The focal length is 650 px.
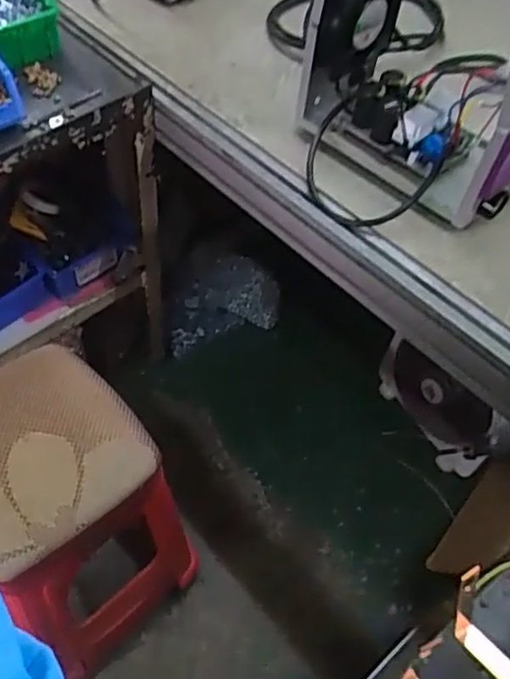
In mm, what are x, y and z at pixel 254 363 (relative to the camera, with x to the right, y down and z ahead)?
(-6, 64, 1645)

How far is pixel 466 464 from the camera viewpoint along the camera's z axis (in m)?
1.403

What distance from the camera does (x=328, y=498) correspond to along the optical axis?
1.403 metres

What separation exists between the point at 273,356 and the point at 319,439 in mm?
272

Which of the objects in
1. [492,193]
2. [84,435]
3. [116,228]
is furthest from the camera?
[116,228]

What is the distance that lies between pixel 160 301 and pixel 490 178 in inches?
38.21

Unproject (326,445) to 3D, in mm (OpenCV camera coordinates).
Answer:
(152, 239, 1458)

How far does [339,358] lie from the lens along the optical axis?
1.589 meters

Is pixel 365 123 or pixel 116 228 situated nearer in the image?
pixel 365 123

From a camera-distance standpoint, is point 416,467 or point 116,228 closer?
point 116,228

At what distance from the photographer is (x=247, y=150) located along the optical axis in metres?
0.957

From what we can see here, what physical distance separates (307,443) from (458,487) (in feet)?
1.043

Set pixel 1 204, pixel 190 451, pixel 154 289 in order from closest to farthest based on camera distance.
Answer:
pixel 1 204 → pixel 190 451 → pixel 154 289

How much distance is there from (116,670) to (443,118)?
105.6 cm

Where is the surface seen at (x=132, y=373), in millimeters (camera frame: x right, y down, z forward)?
(-291, 83, 1509)

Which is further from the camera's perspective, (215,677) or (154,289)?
(154,289)

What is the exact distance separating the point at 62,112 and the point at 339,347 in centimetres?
86.3

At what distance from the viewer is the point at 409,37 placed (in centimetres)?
105.0

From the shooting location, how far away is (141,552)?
3.898 ft

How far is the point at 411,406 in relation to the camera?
5.096 feet

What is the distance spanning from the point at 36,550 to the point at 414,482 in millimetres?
856

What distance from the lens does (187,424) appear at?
145.8 cm

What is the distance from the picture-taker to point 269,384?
165.8 cm
